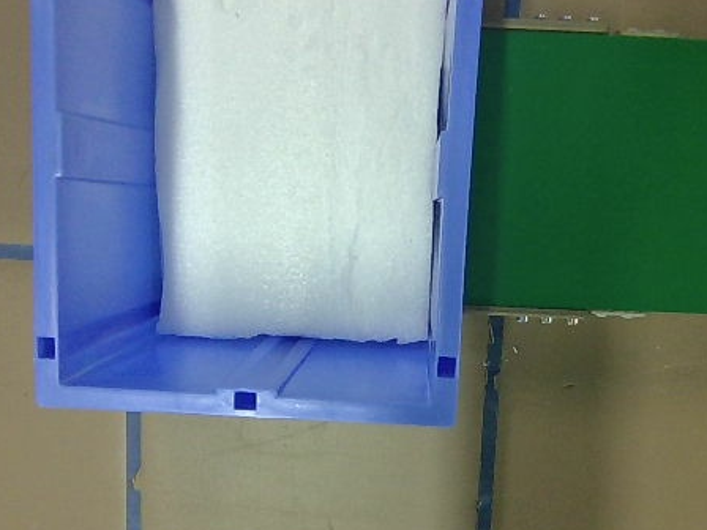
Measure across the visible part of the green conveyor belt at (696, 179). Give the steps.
True size ≈ 14.6 cm
Endpoints: (691, 311), (702, 42)
Size in the image = √((702 - 691)² + (311 - 42)²) = 269 px
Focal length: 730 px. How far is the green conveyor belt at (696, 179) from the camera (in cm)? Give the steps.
Distance = focal length × true size / size in the image = 730 × 14.6 / 269 = 39.6 cm
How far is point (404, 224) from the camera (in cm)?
44.2
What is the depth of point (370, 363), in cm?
41.9
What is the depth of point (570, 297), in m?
0.407
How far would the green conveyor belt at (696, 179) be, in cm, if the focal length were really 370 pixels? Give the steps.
Distance = focal length × true size / size in the image = 370 × 14.6 / 269 = 20.1 cm
